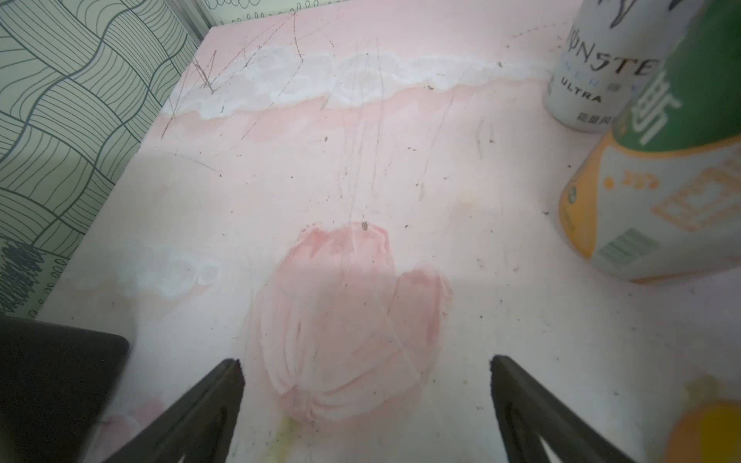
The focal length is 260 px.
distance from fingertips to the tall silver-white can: 18.2 cm
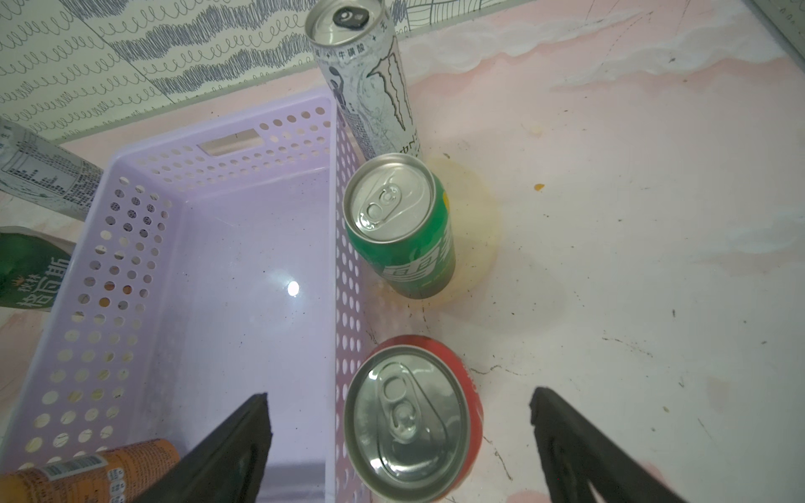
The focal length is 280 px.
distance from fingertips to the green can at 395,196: 9.9 cm
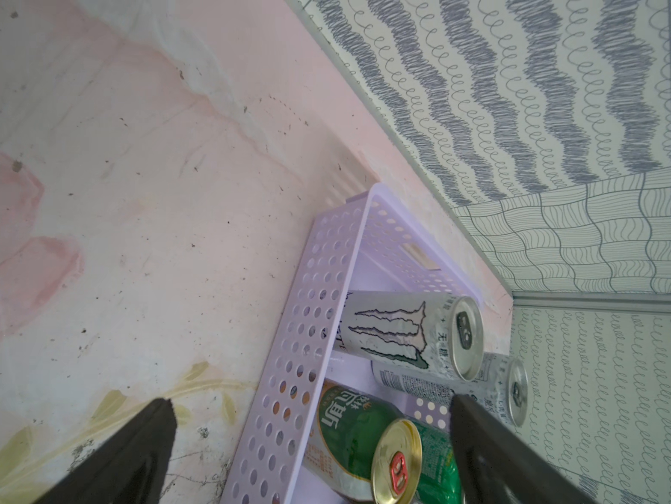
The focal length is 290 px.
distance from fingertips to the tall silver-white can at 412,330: 13.1 cm
